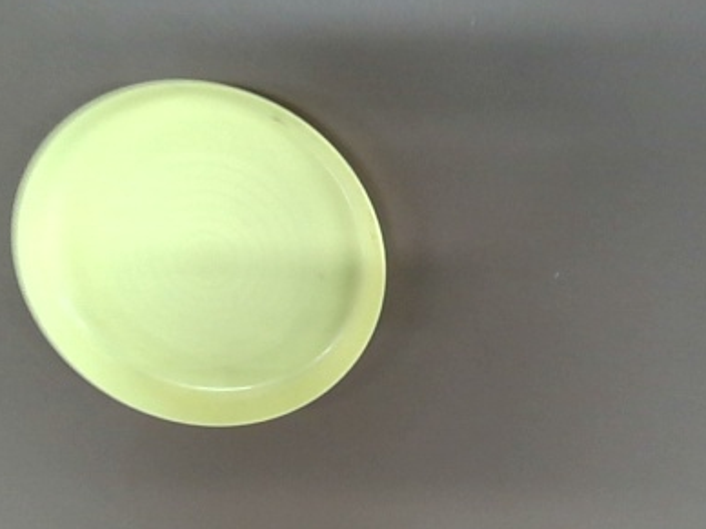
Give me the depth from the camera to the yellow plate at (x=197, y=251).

0.366 meters

